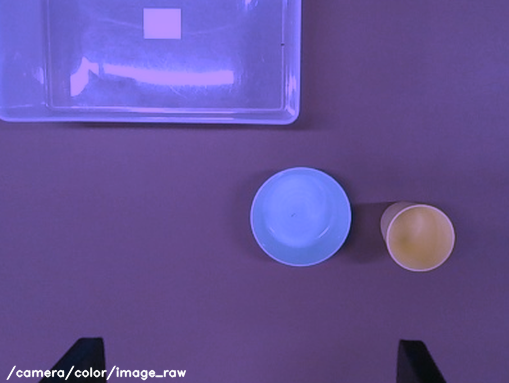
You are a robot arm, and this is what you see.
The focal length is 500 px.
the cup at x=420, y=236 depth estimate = 0.59 m
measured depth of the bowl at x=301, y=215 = 0.64 m
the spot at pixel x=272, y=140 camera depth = 0.62 m
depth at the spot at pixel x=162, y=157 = 0.63 m
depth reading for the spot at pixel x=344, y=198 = 0.60 m
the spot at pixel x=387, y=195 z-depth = 0.63 m
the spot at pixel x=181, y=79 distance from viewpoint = 0.62 m
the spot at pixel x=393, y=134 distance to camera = 0.62 m
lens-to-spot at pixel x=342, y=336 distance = 0.66 m
